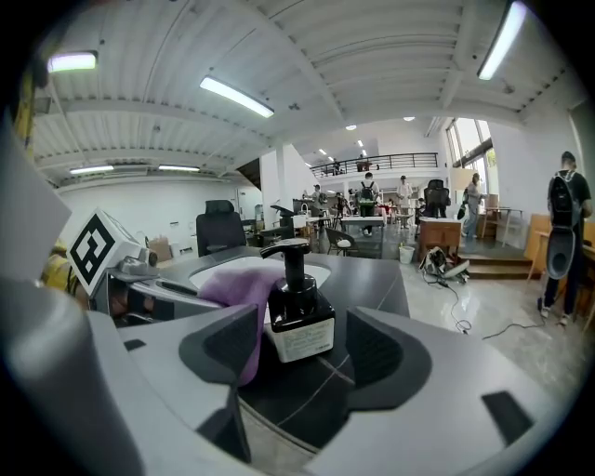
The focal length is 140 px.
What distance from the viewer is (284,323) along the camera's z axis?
0.413 feet

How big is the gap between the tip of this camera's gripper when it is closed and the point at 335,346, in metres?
0.11

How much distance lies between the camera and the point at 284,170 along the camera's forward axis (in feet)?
10.22

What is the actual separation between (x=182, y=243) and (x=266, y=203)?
137.40 inches

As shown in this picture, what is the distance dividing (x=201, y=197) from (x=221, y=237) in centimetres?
457.9

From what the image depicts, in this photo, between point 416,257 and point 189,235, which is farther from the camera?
point 189,235

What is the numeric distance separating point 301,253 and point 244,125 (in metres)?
3.58

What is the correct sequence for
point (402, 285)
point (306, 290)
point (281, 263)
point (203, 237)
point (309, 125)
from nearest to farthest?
point (306, 290) → point (402, 285) → point (281, 263) → point (203, 237) → point (309, 125)

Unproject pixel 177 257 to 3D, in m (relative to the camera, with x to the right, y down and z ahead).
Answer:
(-4.215, 0.610, 3.841)

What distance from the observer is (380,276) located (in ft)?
1.06

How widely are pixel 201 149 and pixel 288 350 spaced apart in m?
4.68

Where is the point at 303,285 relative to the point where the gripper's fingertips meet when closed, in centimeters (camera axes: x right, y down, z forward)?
(1.0, -0.3, 3.9)

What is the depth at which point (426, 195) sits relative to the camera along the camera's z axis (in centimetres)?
192.3

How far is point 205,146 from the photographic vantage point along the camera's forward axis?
2.88 m

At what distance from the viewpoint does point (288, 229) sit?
532 mm

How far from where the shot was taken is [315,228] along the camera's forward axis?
3045mm

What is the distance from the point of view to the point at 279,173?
3.16 m

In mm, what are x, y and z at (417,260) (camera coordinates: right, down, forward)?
(1951, 362, 1934)

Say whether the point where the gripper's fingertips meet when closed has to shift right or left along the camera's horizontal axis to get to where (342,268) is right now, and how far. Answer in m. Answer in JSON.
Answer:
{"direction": "right", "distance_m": 0.133}

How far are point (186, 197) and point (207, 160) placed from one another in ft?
5.75

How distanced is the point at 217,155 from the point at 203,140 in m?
1.01

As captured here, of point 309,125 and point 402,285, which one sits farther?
point 309,125

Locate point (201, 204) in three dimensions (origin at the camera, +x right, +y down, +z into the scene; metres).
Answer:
(-3.777, -1.295, 4.585)

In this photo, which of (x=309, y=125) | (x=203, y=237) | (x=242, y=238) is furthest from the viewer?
(x=309, y=125)

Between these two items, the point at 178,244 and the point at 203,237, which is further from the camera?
the point at 178,244

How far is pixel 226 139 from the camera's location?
9.248 feet

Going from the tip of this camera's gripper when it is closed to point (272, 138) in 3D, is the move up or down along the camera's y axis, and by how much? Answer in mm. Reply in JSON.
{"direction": "up", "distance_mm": 2632}
